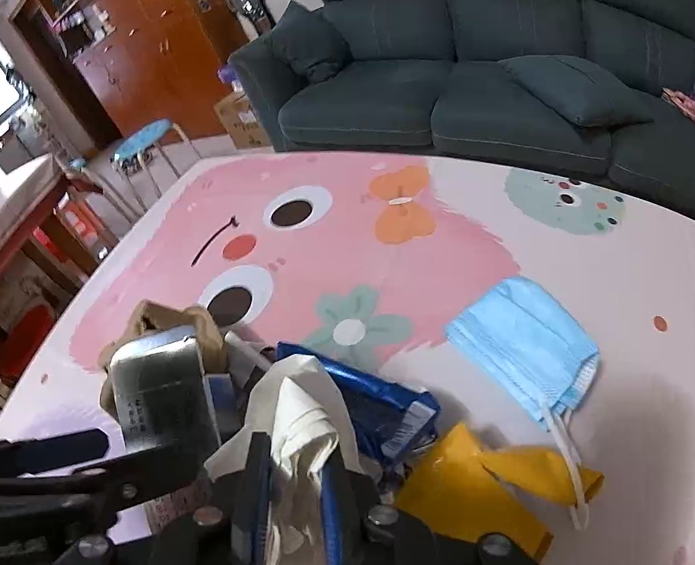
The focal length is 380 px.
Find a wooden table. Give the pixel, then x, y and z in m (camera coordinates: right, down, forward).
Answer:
[3, 209], at (-0.916, -0.256, 0.695)

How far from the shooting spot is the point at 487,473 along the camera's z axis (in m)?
0.13

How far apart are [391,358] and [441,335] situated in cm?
3.4

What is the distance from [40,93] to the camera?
2596 mm

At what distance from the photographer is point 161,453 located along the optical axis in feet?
0.36

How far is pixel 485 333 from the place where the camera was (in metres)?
0.20

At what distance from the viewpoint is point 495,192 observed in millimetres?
304

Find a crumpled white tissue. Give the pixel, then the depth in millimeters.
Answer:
(304,419), 108 millimeters

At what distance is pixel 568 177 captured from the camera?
969 mm

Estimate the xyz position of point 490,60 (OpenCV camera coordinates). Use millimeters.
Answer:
(626, -953, 1308)

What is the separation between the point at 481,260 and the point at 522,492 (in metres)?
0.16

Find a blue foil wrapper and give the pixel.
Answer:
[384,406]

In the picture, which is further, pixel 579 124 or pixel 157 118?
pixel 157 118

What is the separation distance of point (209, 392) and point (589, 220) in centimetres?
30.5

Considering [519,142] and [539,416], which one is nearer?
[539,416]

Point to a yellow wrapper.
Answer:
[468,492]

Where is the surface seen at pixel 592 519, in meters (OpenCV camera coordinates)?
(0.131, 0.109, 0.132)

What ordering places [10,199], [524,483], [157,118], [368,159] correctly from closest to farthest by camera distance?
1. [524,483]
2. [368,159]
3. [10,199]
4. [157,118]

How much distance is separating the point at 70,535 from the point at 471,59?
1.78 m

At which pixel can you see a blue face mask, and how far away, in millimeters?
(525,339), 186 millimeters

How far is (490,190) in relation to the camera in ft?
1.01

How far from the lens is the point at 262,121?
1.42m
